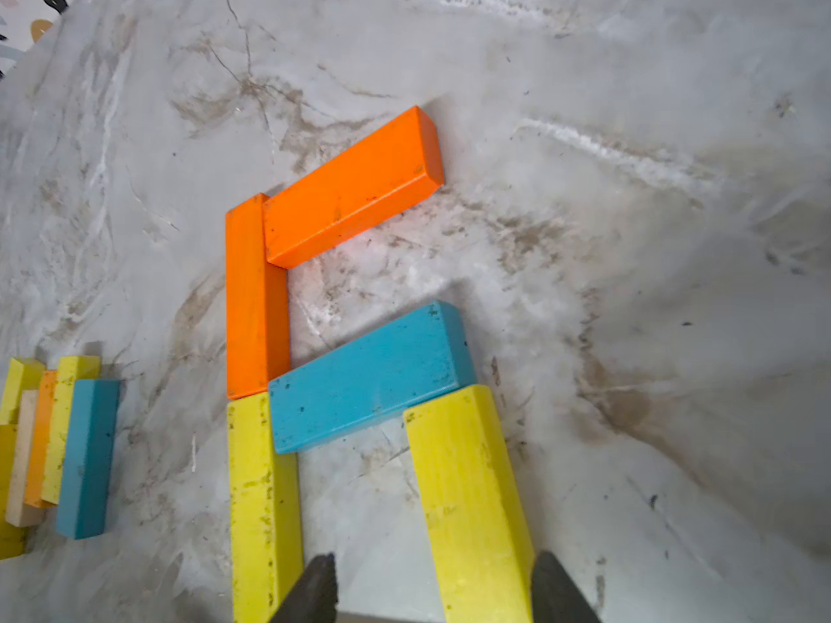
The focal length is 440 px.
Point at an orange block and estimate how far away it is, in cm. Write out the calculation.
Pixel: (384, 175)
Edges: (330, 161), (372, 226)
Span in pixels = sqrt((372 - 330)^2 + (226 - 161)^2) = 77 px
Physical span ≈ 3.2 cm
Distance = focal length * physical span / span in pixels = 440 * 3.2 / 77 = 18.3 cm
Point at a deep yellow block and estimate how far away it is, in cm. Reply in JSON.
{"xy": [82, 367], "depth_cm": 29.0}
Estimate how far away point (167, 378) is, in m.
0.25
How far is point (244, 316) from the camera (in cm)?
20.2
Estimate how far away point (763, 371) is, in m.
0.11
